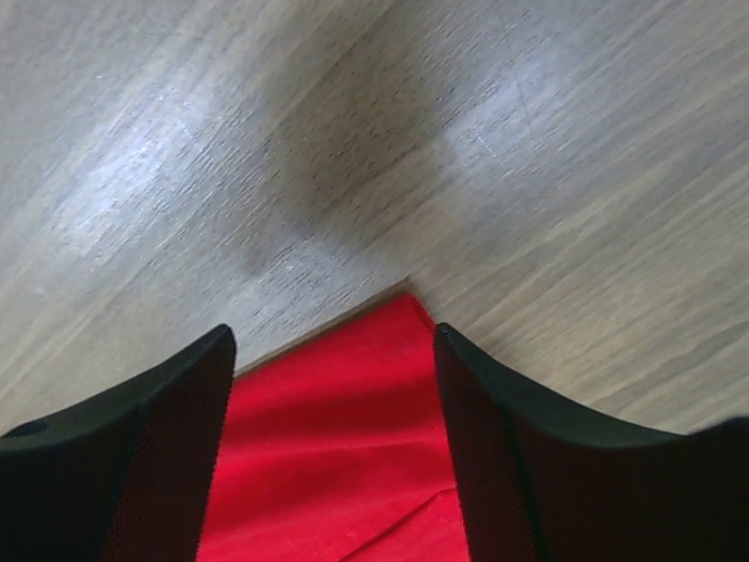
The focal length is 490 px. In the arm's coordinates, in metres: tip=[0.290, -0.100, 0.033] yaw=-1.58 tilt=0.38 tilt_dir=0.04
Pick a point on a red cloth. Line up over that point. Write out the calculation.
Red cloth: at (335, 474)
Spot straight below the gripper: (334, 296)
Offset right in the image ≈ 0.000 m
Offset up in the image ≈ -0.072 m
Image right, in the arm's axes = (cos(yaw), sin(yaw)) = (cos(-1.58), sin(-1.58)) = (-0.009, -1.000)
Image up, in the arm's axes = (-sin(yaw), cos(yaw)) = (1.000, -0.009)
Move = offset right · image right + offset up · image up = 0.000 · (-0.009, -1.000) + (-0.072) · (1.000, -0.009) = (-0.072, 0.001) m
Goal = tip + move = (0.290, -0.100) + (-0.072, 0.001) = (0.218, -0.099) m
Distance to move = √((-0.072)² + 0.001²) = 0.072 m
Already lined up (within 0.02 m)? 0.072 ≥ 0.02, so no
